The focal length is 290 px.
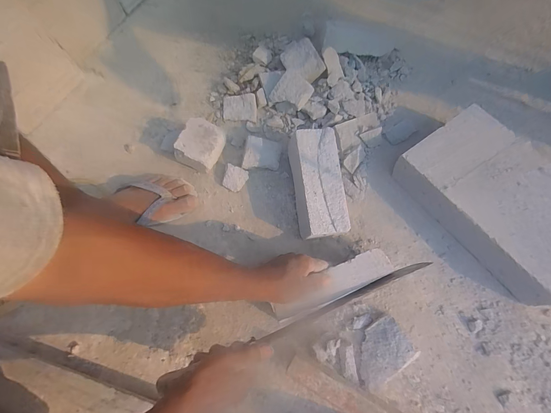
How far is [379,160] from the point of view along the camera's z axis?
0.596m

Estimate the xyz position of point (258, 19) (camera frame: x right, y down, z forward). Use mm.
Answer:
(-59, -643, 982)

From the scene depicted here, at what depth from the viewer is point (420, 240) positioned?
0.540 meters

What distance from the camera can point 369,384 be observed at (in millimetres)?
449

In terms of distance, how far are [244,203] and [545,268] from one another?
20.31 inches

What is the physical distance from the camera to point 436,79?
67.9 centimetres

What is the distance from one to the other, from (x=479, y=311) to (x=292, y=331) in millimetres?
327

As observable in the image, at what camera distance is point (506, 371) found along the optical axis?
0.462m

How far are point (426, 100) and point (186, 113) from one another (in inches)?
22.00

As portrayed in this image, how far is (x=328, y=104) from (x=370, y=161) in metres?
0.152

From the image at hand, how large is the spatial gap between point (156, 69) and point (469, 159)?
731mm

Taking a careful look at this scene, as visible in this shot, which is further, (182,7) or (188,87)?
(182,7)

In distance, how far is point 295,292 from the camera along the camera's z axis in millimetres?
399

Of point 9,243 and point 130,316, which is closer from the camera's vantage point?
point 9,243

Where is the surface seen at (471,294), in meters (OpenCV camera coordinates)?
(0.349, 0.157, 0.508)

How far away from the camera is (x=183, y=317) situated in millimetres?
504

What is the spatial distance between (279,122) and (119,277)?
475 mm

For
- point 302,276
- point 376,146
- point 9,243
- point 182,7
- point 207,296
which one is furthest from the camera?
point 182,7

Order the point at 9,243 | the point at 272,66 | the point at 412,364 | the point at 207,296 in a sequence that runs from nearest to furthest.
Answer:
the point at 9,243
the point at 207,296
the point at 412,364
the point at 272,66

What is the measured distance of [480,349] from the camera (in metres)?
0.474

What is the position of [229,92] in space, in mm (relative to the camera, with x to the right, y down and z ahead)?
(-105, -261, 656)

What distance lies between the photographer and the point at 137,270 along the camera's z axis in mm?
277

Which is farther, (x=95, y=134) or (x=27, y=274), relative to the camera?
(x=95, y=134)
